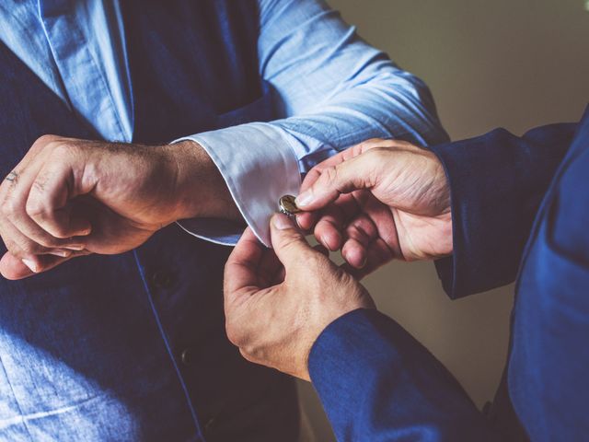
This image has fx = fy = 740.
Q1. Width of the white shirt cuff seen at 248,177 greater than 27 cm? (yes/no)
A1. no

